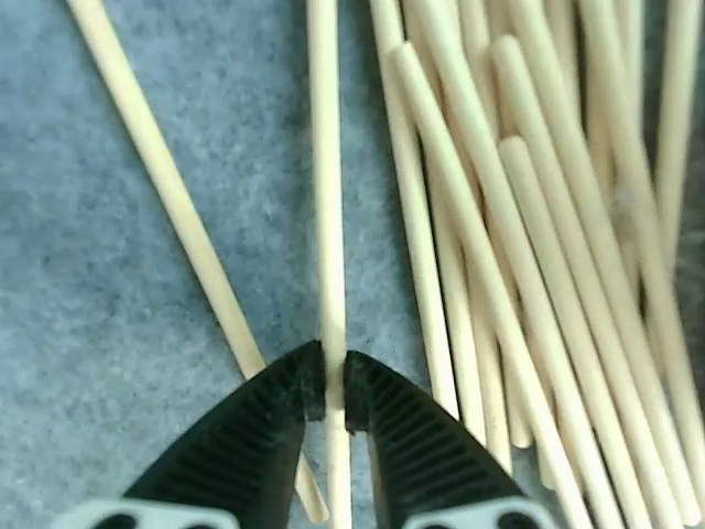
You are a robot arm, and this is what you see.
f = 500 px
[request] Which has the lower depth value, the spot at pixel 388,463 or the single chopstick seen at 323,165?
[reply] The spot at pixel 388,463.
[request] Which has the lower depth value, the spot at pixel 615,65 or the bench seen at 99,330?
[reply] The spot at pixel 615,65.
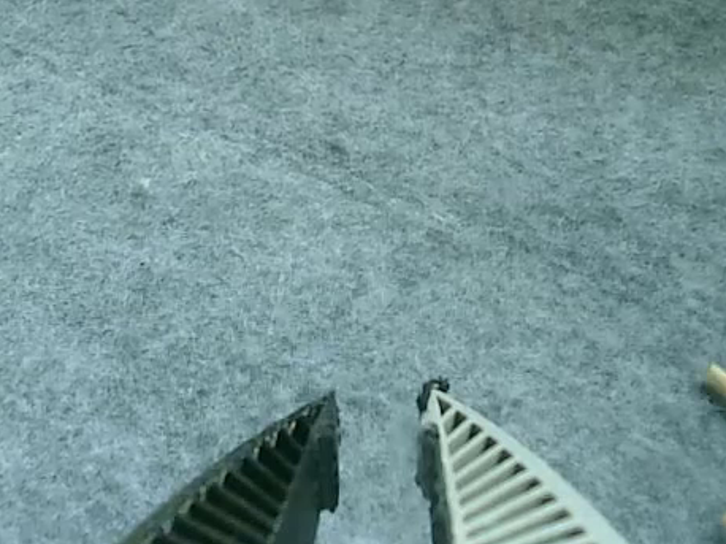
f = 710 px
[request] Which has the lower depth value, the spot at pixel 183,459 or the grey desk seen at 176,162?
[reply] The spot at pixel 183,459.
[request] Which has the lower depth value, the spot at pixel 642,243 or the spot at pixel 620,16?
[reply] The spot at pixel 642,243.
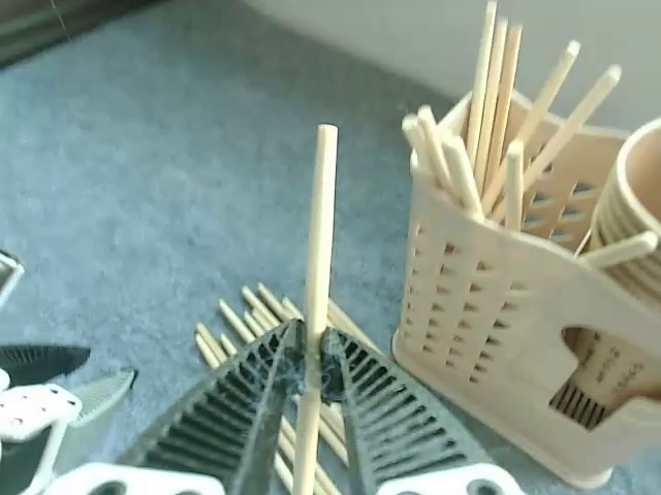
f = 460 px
[request] Which has the lower depth value, the cream slotted basket seen at 496,310 or the spot at pixel 307,151?
[reply] The cream slotted basket seen at 496,310.
[request] Which has the lower depth value, the spot at pixel 183,452 or the spot at pixel 573,210?
[reply] The spot at pixel 183,452.
